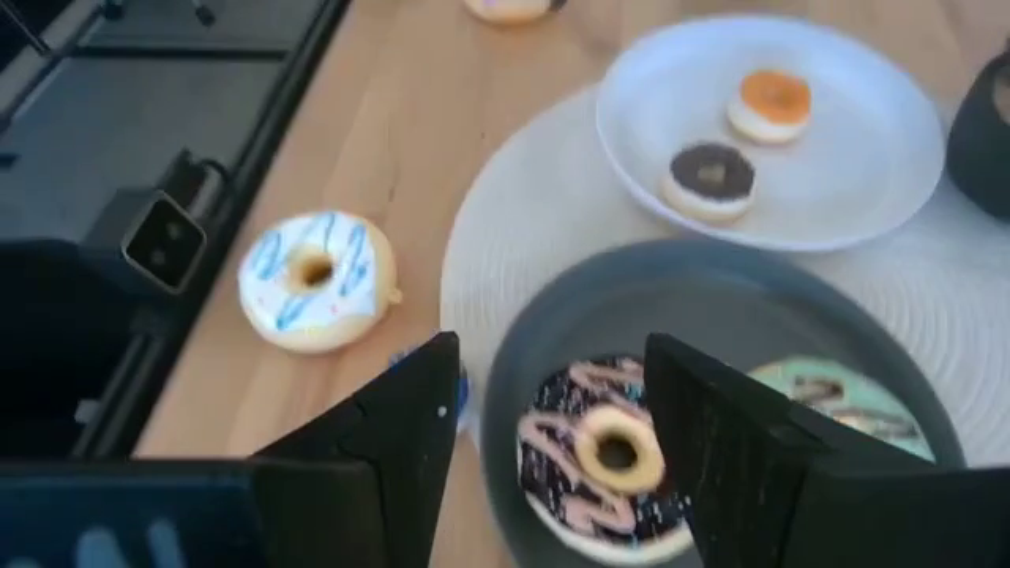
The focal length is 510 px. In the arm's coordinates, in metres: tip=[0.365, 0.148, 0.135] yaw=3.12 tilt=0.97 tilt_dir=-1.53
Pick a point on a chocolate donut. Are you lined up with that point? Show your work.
Chocolate donut: pixel (608, 458)
Where the gripper would land if it went straight down: (554, 487)
Offset right in the picture ≈ 0.023 m
Offset up in the picture ≈ 0.013 m
Picture right, in the arm's axes = (cos(yaw), sin(yaw)) = (cos(3.12), sin(3.12)) = (-1.000, 0.022)
Picture up, in the arm's axes = (-sin(yaw), cos(yaw)) = (-0.022, -1.000)
Move = offset right · picture right + offset up · picture up = 0.023 · (-1.000, 0.022) + 0.013 · (-0.022, -1.000) = (-0.023, -0.012) m
Target = tip + move = (0.365, 0.148) + (-0.023, -0.012) = (0.342, 0.136) m
Length of the move = √((-0.023)² + (-0.012)²) = 0.026 m
Lined up (within 0.02 m)? 0.026 ≥ 0.02, so no
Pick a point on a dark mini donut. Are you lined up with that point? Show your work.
Dark mini donut: pixel (712, 174)
Where the gripper would land if it went straight down: (554, 487)
Offset right in the picture ≈ 0.096 m
Offset up in the picture ≈ 0.165 m
Picture right, in the arm's axes = (cos(yaw), sin(yaw)) = (cos(3.12), sin(3.12)) = (-1.000, 0.022)
Picture up, in the arm's axes = (-sin(yaw), cos(yaw)) = (-0.022, -1.000)
Move = offset right · picture right + offset up · picture up = 0.096 · (-1.000, 0.022) + 0.165 · (-0.022, -1.000) = (-0.100, -0.163) m
Target = tip + move = (0.365, 0.148) + (-0.100, -0.163) = (0.265, -0.015) m
Length of the move = √((-0.100)² + (-0.163)²) = 0.191 m
Lined up (within 0.02 m)? 0.191 ≥ 0.02, so no
